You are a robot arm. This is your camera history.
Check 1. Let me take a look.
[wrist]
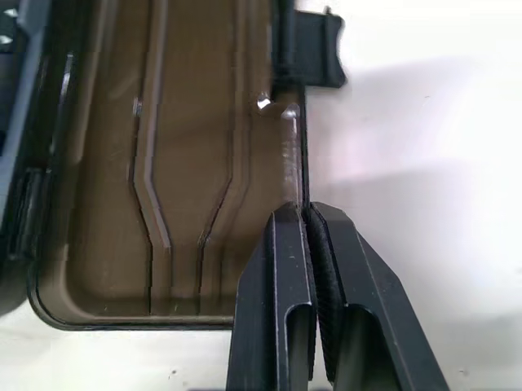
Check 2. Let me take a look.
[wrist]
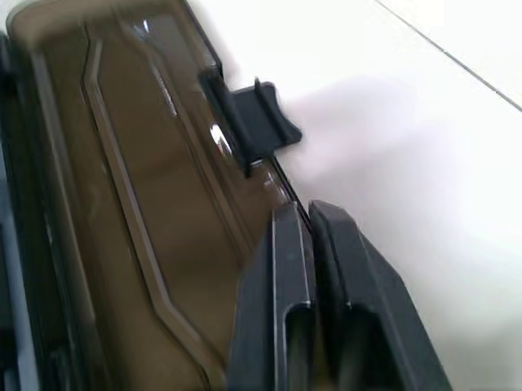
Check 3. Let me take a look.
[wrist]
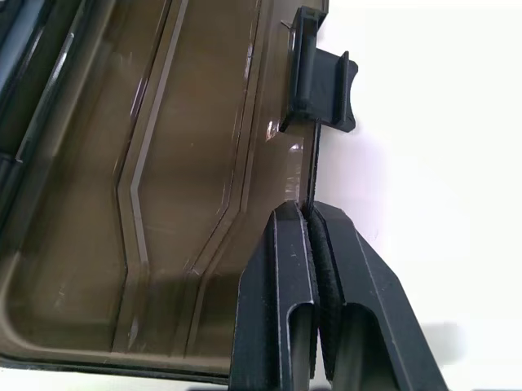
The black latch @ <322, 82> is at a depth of 11.1 centimetres.
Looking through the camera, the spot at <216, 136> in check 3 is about 12.0 centimetres away.
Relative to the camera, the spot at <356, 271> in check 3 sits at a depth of 6.4 centimetres.
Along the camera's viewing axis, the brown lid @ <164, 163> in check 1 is 10.8 centimetres out.
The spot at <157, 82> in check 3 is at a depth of 12.4 centimetres.
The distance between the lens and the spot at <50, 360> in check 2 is 9.7 centimetres.
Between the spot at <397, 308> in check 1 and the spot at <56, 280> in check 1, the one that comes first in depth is the spot at <397, 308> in check 1.
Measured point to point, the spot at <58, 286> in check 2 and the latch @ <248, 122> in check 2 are 8.7 centimetres apart.
